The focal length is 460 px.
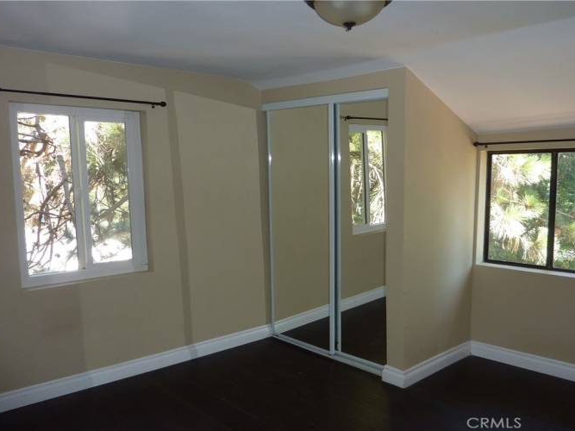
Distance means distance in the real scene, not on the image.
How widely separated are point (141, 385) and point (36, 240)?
1262 mm

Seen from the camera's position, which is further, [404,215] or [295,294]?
[295,294]

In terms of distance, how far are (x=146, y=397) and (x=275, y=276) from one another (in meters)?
1.55

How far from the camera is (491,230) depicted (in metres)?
3.76

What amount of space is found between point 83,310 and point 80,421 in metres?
0.74

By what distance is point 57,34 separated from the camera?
2.71 meters

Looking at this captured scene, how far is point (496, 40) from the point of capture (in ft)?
8.45

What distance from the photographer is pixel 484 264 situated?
377 cm

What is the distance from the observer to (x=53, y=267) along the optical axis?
10.8 feet

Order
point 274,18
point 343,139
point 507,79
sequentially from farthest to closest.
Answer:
point 343,139 > point 507,79 > point 274,18

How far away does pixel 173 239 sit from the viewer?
146 inches

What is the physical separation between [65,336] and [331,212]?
213 cm

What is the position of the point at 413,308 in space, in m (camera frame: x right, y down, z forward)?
(0.91, 0.67, 3.28)

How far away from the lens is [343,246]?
372 cm

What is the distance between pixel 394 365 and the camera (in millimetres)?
3298

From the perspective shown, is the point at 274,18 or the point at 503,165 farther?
the point at 503,165

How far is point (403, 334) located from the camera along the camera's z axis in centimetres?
323

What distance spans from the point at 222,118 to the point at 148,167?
2.56 ft

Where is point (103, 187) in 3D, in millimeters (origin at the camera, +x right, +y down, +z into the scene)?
(-1365, -208, 3466)

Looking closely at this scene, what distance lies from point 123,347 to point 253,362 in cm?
101

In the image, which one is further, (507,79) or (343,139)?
(343,139)

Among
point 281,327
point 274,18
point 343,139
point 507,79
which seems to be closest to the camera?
point 274,18

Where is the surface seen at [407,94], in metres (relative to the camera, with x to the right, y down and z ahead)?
(0.81, -0.82, 3.07)
